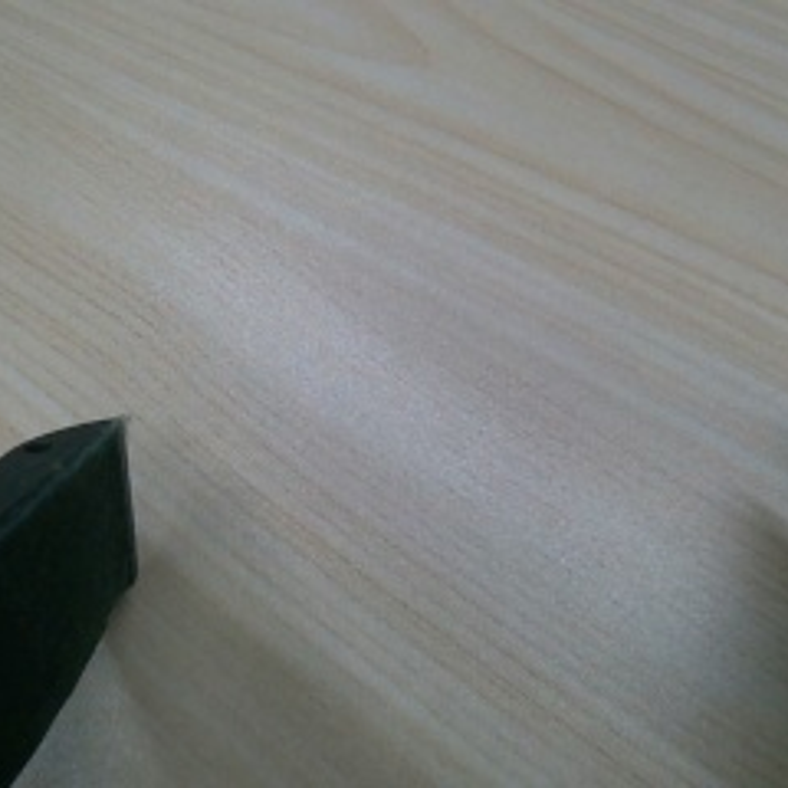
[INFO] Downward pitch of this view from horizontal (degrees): 63 degrees
